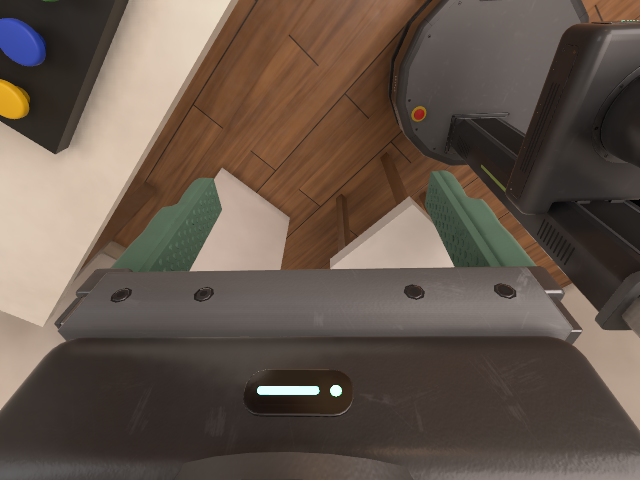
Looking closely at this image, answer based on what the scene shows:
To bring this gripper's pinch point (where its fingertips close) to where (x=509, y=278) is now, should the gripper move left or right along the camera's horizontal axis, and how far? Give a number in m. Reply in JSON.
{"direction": "right", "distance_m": 0.045}

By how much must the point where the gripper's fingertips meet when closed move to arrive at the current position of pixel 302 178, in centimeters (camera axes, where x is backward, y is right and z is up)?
(-125.3, -8.2, 26.1)

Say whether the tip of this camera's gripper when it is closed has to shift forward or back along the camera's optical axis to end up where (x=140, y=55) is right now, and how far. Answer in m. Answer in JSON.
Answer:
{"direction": "forward", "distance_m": 0.323}

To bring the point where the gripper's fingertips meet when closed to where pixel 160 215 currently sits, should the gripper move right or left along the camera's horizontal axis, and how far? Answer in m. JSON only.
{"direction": "left", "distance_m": 0.068}

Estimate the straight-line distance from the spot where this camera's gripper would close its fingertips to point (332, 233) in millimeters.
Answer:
1443

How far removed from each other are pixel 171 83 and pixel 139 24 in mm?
84

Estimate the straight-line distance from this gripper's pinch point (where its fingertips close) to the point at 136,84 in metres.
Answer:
0.522

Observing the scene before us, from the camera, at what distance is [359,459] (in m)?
0.042

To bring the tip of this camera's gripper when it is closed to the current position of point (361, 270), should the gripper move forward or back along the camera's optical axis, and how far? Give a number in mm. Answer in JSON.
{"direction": "back", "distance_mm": 84}

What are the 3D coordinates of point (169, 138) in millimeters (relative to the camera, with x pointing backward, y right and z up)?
(-1314, -651, 439)

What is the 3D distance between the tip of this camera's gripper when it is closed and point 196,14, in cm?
46.1

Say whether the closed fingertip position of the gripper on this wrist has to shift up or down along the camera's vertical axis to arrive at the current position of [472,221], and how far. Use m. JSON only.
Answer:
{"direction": "down", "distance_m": 0.019}

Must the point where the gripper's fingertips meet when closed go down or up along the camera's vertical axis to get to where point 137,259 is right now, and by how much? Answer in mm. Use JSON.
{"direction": "down", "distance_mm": 33}

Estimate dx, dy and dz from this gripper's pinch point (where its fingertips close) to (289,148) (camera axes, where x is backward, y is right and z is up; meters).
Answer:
(-1.168, -0.134, 0.375)

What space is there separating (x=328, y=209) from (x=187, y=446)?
4.856 ft

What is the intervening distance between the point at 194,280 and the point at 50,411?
0.035 m

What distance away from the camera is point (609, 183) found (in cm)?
53.1

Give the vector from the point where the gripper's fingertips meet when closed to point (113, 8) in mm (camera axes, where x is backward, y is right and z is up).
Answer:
(-261, -288, 297)

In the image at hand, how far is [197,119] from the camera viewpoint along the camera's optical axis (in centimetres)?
126.3

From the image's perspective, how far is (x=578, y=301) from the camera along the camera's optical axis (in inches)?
67.28
